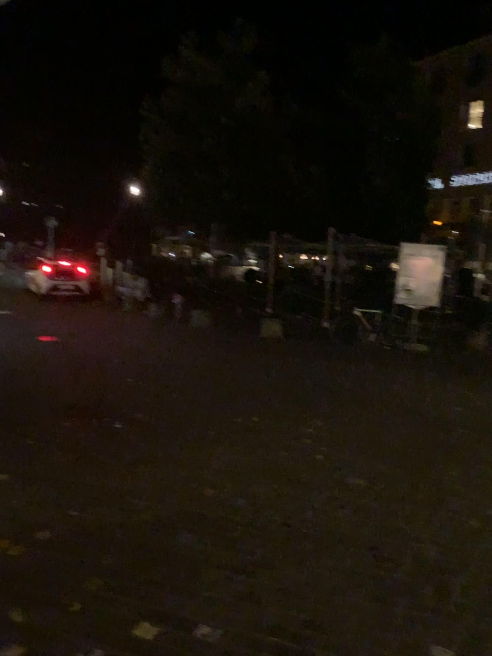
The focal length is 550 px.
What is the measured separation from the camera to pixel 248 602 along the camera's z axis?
2.62 meters

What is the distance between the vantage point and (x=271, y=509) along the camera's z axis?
11.9ft

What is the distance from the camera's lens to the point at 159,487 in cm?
394

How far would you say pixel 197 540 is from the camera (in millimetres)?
3174

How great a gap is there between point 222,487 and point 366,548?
1210 millimetres

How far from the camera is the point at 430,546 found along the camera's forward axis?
3.24m

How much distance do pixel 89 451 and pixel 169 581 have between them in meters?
2.11

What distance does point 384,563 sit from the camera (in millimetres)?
3008

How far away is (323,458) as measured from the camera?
4.68 meters

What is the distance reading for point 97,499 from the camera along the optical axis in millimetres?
3672

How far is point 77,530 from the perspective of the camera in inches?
127

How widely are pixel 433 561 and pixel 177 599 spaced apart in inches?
57.5

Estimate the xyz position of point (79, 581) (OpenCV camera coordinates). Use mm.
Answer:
(-819, 1290, 2703)

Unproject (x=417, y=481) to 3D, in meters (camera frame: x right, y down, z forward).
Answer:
(1.34, 1.24, 4.23)

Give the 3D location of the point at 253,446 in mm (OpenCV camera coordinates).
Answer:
(79, 1141, 4984)
